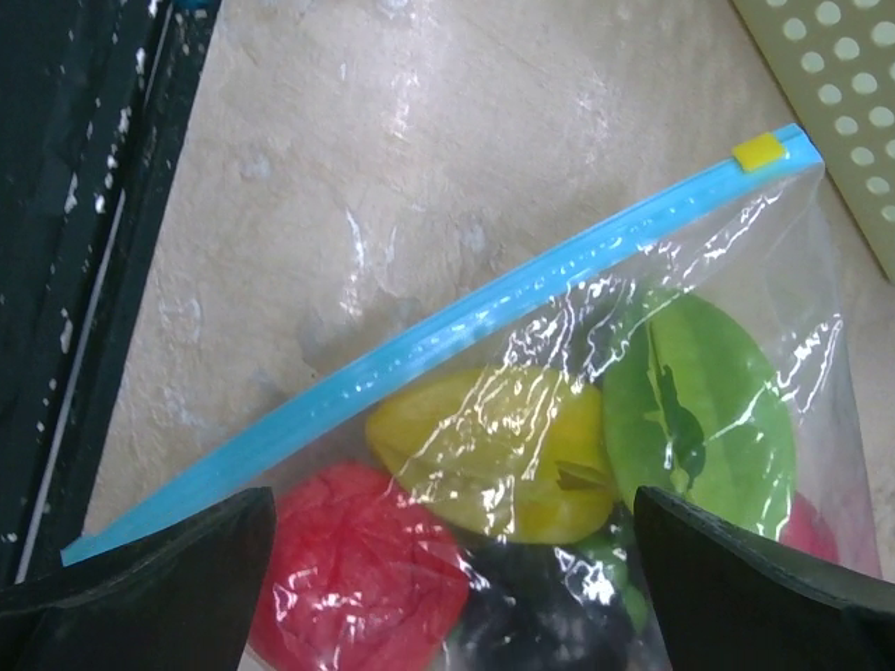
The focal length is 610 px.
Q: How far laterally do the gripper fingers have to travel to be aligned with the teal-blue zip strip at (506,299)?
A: Right by 0.6 in
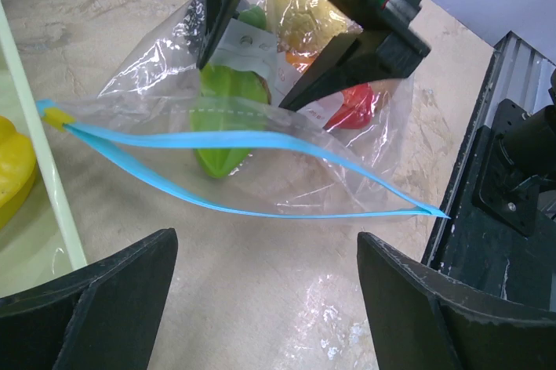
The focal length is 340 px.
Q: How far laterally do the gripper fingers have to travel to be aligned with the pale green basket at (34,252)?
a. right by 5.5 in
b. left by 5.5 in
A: b
